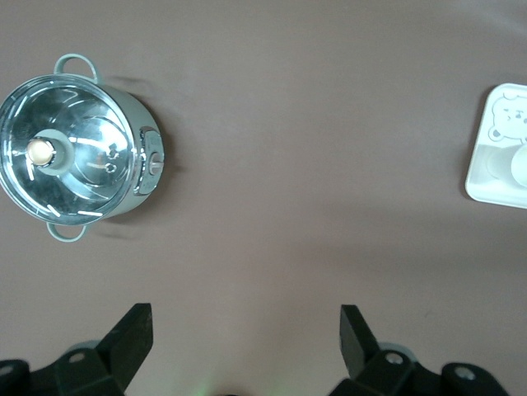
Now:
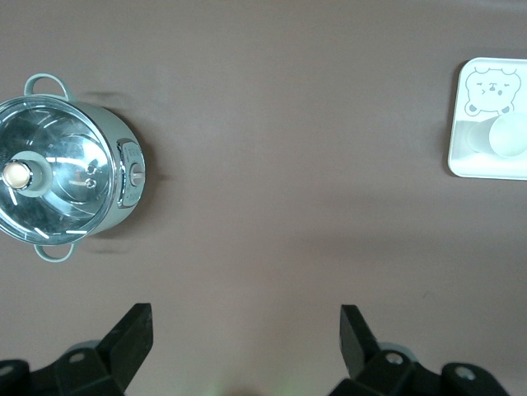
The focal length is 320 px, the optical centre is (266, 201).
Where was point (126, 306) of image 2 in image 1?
[128, 292]
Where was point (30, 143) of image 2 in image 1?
[53, 120]
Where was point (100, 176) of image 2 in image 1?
[120, 161]
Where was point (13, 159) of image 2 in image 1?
[38, 136]
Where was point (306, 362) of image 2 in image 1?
[301, 368]
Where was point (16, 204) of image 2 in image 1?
[32, 179]
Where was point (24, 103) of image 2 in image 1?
[53, 81]
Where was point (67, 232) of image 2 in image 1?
[79, 212]
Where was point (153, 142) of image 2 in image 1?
[174, 133]
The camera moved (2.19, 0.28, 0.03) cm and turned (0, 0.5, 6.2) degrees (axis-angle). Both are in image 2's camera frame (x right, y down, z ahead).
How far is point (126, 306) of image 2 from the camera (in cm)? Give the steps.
Same point in image 1: (128, 292)
Lens distortion: small
Corrected for the turn = (128, 292) rotated by (0, -0.5, -6.2) degrees = (135, 307)
Shift in x = 135 − 126 = 9 px, too small to triangulate
Depth by eye ≈ 68.9 cm
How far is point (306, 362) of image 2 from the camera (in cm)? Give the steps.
Same point in image 1: (301, 368)
Lens distortion: small
Corrected for the turn = (301, 368) rotated by (0, -0.5, -6.2) degrees = (316, 363)
Shift in x = 316 − 306 = 10 px
Pixels from centre = 316 − 266 = 50 px
Depth = (focal length × move right − pixels from centre × move ahead) ÷ shift = (320 × 2.19 − 50 × 0.03) ÷ 10 = (700.8 − 1.5) ÷ 10 = 699.3 ÷ 10 = 69.9 cm
